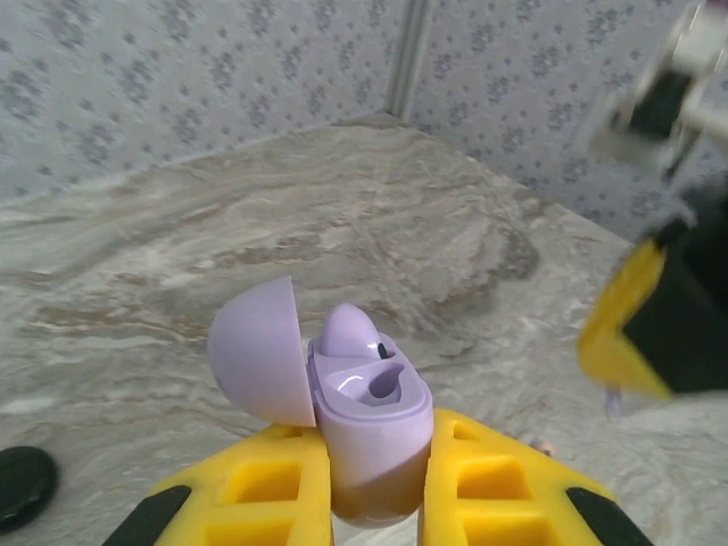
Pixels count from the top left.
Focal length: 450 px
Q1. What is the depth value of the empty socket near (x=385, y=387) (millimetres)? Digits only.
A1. 86

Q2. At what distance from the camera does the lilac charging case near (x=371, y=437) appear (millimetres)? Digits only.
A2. 71

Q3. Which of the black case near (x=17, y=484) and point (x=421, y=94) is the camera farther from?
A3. point (x=421, y=94)

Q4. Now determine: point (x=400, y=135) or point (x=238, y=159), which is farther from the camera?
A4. point (x=400, y=135)

